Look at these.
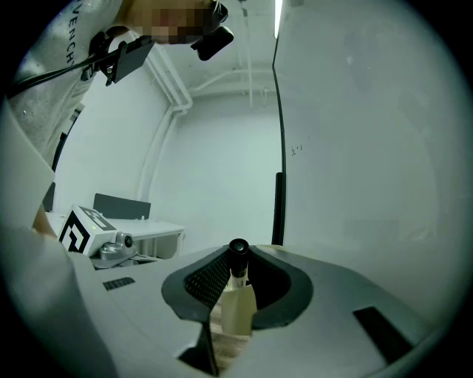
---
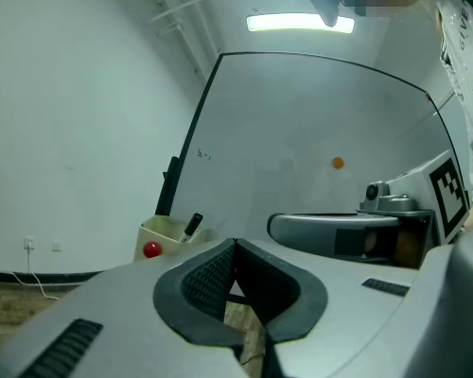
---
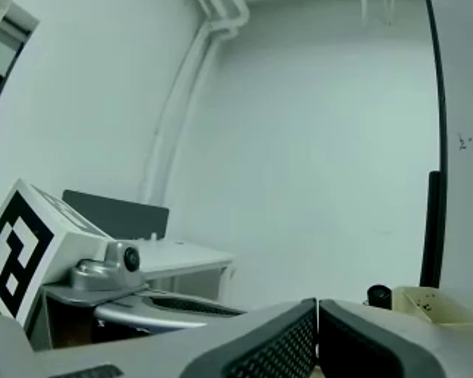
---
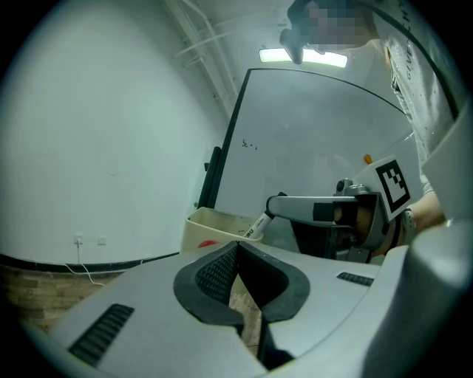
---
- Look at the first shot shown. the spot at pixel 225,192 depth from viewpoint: 5 ft
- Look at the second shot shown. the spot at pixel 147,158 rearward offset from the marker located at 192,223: 4 ft
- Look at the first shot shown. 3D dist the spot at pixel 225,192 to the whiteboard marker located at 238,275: 5 ft
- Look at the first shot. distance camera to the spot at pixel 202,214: 5 ft
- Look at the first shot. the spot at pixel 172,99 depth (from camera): 5 ft
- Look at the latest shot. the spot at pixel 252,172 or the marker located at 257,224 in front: the marker located at 257,224
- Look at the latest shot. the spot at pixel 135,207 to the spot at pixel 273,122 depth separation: 2 ft
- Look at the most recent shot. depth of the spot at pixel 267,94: 1 ft
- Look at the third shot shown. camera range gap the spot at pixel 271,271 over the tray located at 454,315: 5 ft
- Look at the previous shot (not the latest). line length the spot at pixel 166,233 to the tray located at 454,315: 7 ft
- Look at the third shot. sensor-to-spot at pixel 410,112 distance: 4 ft
